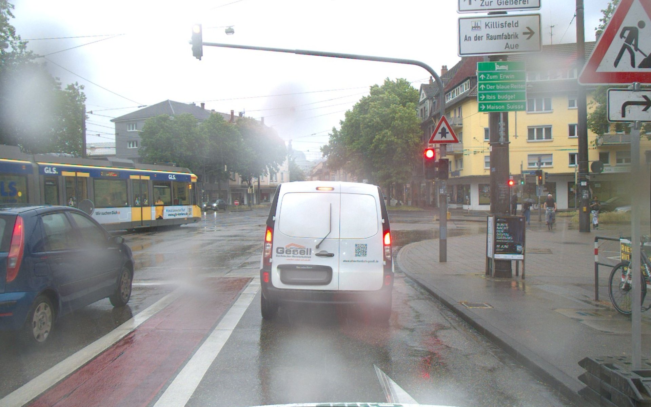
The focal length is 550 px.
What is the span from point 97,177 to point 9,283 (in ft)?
65.3

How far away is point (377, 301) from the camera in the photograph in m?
6.79

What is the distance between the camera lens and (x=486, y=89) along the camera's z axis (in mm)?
11455

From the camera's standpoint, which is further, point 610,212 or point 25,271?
point 610,212

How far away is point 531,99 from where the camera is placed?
11503 mm

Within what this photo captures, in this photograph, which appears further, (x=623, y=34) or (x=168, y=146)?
(x=168, y=146)

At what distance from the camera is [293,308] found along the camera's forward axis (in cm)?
680

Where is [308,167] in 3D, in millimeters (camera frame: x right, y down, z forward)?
(-280, -389, 6917)

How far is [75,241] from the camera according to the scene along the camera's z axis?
5.68 m

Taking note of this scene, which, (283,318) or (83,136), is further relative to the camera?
(83,136)

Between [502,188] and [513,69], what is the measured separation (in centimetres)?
236

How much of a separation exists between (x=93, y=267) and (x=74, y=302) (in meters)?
0.72

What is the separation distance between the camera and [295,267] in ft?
22.5

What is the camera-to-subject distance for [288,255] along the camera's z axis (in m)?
6.85

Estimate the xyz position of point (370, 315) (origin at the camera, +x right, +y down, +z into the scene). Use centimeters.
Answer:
(49, 137, 682)

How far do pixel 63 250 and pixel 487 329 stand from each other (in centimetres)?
478

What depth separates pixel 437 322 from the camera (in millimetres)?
6759

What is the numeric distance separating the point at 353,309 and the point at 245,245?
1518 mm

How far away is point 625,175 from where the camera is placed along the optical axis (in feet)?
177

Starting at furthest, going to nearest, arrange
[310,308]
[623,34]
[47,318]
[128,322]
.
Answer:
[128,322], [310,308], [47,318], [623,34]

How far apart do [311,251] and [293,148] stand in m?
1.25

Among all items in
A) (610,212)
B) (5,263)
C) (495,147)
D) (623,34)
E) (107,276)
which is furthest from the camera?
(610,212)

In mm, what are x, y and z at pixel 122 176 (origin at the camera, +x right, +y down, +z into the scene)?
(-9732, -1040, 25537)
